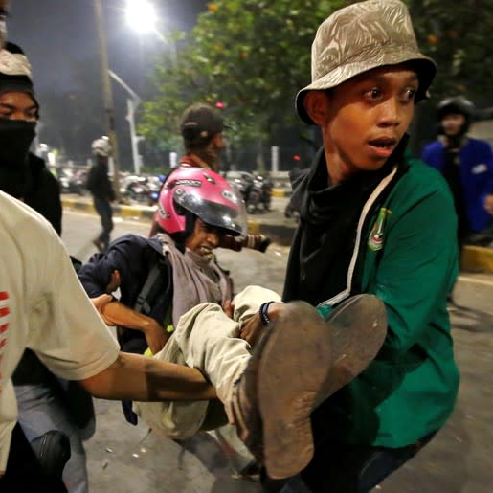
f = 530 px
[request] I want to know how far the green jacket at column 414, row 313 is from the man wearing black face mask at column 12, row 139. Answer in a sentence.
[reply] A straight line from the green jacket at column 414, row 313 to the man wearing black face mask at column 12, row 139 would be 1.14 m long.
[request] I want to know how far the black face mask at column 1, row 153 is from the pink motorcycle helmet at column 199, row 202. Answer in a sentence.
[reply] A straight line from the black face mask at column 1, row 153 to the pink motorcycle helmet at column 199, row 202 would be 0.59 m long.
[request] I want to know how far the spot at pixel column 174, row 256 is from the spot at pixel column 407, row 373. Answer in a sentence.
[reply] A straight line from the spot at pixel column 174, row 256 to the spot at pixel column 407, row 373 would be 0.67 m long.
